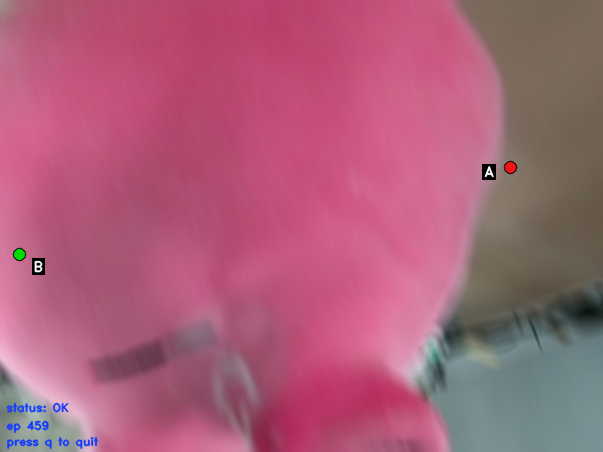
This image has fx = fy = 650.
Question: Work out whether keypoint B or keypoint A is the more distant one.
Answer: Keypoint A.

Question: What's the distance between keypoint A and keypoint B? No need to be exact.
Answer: 57 cm.

